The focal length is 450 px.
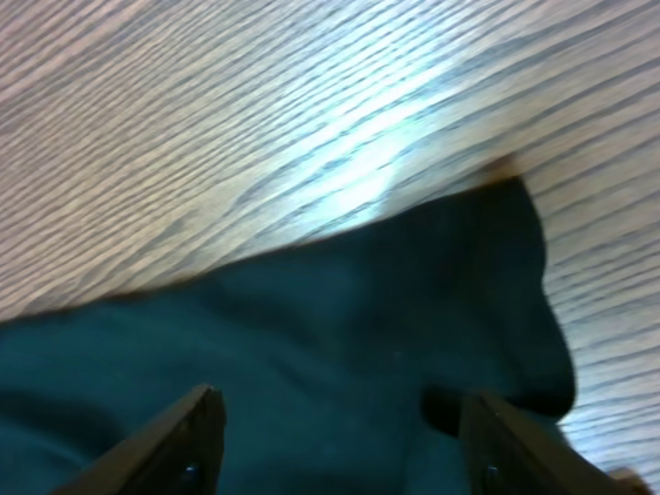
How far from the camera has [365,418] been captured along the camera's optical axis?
0.222m

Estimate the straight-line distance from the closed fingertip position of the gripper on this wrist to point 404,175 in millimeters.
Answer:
118

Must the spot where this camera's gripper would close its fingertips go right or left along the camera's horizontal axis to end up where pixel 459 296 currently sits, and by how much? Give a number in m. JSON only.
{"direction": "right", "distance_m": 0.055}

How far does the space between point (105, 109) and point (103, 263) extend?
79 millimetres

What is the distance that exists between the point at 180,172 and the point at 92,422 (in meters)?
0.166

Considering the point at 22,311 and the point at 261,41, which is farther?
the point at 22,311

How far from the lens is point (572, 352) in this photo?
191mm

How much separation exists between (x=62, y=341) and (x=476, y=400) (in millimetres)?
251

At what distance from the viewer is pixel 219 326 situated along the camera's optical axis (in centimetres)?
23.0

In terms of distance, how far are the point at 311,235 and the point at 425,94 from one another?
78mm

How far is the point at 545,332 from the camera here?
0.624 ft

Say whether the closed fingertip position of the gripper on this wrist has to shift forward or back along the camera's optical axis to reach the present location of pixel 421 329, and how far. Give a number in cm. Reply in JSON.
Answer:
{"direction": "forward", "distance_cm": 10.9}

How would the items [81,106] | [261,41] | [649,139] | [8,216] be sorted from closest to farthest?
[649,139] → [261,41] → [81,106] → [8,216]

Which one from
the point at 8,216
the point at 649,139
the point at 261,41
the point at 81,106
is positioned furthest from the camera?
the point at 8,216

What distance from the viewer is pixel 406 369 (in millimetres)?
211

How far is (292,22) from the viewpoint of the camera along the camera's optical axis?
0.600 feet

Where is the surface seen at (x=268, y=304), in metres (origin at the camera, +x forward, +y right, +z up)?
(0.219, -0.030, -0.028)

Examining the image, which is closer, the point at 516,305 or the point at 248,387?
the point at 516,305

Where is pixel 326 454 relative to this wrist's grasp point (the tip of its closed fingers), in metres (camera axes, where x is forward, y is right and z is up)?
(0.138, -0.004, -0.074)

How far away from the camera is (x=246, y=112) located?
0.649ft

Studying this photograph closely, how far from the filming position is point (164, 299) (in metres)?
0.234

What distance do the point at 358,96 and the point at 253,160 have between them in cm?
5.5

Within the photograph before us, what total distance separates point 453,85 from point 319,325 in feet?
0.399

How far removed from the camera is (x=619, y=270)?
177 mm

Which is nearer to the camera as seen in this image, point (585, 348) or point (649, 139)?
point (649, 139)

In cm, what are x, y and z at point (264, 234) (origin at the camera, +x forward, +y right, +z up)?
(21.1, -3.1, 0.6)

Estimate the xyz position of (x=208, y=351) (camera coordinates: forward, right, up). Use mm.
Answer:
(235, -64, -54)
